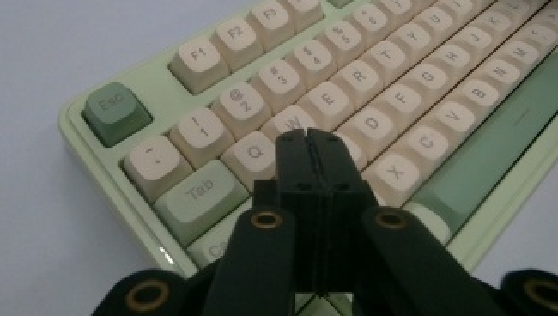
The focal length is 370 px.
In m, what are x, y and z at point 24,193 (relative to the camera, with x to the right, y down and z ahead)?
(-0.105, 0.015, 0.150)

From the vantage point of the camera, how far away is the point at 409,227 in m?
0.067

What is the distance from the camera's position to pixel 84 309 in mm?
130

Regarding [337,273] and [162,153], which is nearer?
[337,273]

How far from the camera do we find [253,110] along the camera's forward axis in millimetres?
137

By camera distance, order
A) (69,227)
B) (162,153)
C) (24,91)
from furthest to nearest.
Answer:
(24,91) → (69,227) → (162,153)

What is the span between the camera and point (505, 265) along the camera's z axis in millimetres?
149

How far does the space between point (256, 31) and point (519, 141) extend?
114 millimetres

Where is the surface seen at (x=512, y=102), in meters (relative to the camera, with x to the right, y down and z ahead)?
(0.097, -0.023, 0.156)

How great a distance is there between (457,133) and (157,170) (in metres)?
0.111

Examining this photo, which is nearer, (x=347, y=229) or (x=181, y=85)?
(x=347, y=229)

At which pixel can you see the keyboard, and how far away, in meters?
(436,62), 0.163 meters

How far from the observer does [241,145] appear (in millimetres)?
132

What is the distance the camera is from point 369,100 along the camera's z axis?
15.4 centimetres

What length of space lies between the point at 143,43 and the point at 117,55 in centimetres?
1.5

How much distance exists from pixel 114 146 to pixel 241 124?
1.81 inches

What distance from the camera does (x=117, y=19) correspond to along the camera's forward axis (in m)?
0.205

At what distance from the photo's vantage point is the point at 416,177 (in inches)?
5.23
